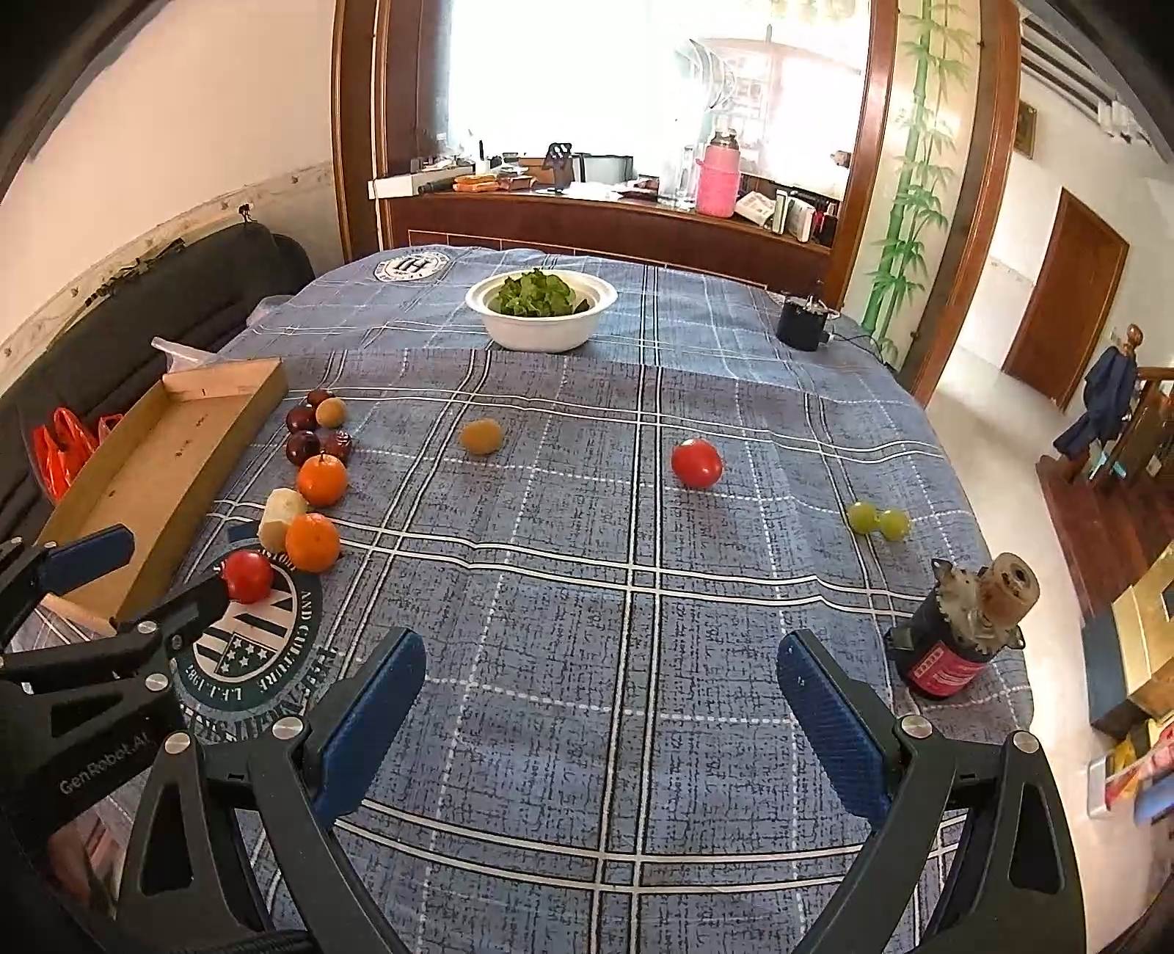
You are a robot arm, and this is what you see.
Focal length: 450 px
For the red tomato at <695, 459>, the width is 0.031m.
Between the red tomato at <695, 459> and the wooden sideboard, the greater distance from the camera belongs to the wooden sideboard.
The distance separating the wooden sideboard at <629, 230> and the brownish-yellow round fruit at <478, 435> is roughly 0.683m.
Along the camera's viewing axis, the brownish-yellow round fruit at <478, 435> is 0.301m out.
